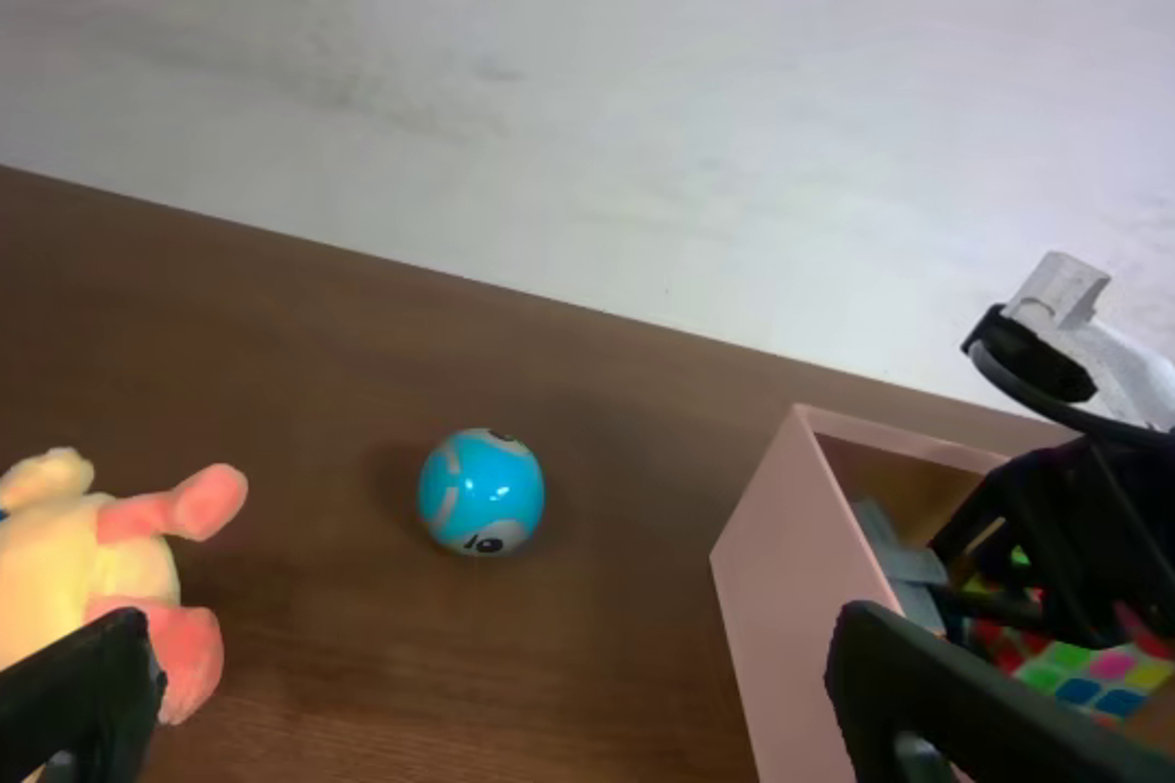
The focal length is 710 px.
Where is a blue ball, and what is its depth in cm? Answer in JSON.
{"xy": [481, 475], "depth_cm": 31.2}
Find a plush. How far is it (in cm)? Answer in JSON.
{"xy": [55, 555], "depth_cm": 21.0}
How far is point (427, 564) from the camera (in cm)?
33.3
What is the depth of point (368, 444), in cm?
39.7
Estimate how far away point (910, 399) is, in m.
0.635
